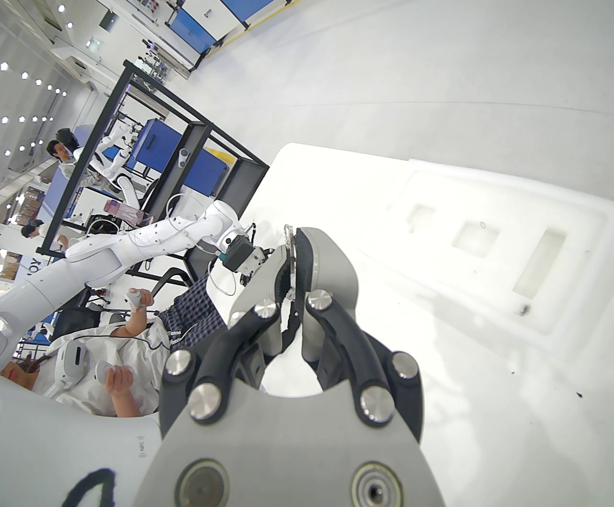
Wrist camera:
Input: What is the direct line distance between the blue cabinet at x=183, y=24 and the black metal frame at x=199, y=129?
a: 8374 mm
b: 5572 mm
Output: b
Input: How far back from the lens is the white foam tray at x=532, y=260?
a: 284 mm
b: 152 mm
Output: a
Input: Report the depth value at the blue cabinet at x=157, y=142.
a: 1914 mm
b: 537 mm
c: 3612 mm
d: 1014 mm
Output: a
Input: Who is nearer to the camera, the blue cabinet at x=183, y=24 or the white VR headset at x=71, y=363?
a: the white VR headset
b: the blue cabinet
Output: a
